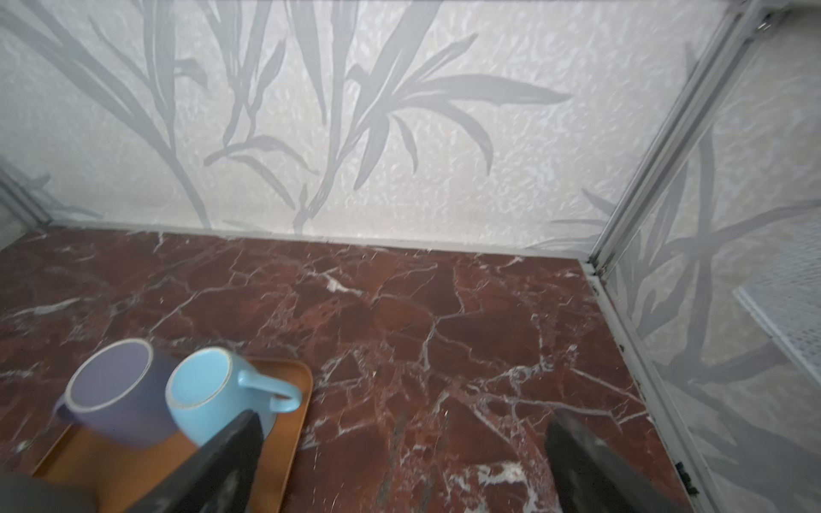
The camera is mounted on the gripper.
Prompt: To tow the mug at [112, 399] further from the centre of the photo, which side of it should the rope be tied to, right or left?
Response: Left.

Prompt: From the camera's view, to which side is the mug displaced from the gripper, right or left?
Response: Left.

